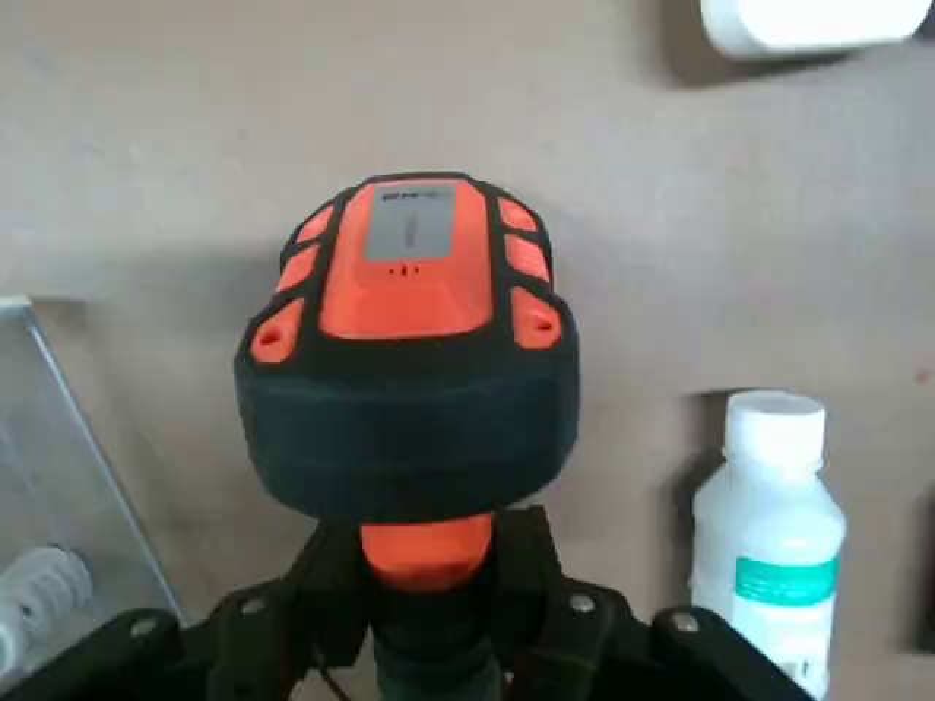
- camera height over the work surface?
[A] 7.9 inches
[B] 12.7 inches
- [A]
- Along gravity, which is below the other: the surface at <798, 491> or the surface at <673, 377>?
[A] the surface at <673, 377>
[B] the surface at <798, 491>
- [A]
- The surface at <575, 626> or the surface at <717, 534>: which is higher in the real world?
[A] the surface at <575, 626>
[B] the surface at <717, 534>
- [A]
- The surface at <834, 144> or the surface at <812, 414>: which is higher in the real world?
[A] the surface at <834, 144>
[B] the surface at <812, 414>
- [B]
